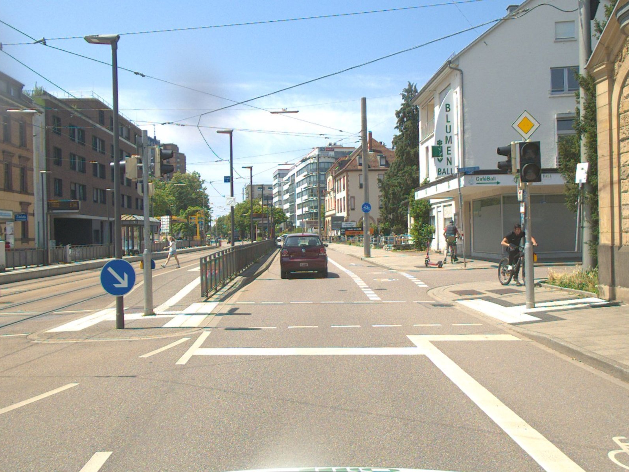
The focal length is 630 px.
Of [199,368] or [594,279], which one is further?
[594,279]

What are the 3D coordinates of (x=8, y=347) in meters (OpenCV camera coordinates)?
(-4.49, 1.55, 9.30)

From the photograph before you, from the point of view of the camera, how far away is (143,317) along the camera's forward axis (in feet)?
40.1

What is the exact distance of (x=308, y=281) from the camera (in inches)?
809

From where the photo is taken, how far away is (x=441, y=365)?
751 centimetres

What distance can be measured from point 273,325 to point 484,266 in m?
16.0

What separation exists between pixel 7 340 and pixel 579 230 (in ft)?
40.6

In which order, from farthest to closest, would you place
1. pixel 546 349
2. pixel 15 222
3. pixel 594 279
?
pixel 15 222
pixel 594 279
pixel 546 349

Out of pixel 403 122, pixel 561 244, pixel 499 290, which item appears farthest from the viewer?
pixel 403 122

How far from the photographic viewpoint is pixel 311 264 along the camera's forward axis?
20.6 metres

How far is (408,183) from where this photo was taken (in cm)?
6338

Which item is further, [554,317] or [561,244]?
[561,244]

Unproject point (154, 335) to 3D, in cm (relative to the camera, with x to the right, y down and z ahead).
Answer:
(-246, 146, 981)

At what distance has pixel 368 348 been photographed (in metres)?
8.64

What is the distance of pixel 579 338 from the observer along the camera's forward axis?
8.67 metres

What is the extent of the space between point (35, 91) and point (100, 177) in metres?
15.7

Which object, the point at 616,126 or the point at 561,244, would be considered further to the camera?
the point at 561,244

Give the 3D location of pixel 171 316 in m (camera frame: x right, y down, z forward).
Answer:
(-2.75, 1.46, 12.18)

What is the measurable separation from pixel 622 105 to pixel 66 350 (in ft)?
34.3

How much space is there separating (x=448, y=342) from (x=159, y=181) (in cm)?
644

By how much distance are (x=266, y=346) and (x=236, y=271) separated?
12.1 meters

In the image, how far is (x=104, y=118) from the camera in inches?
3102

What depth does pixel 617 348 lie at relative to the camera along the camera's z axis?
26.0 feet
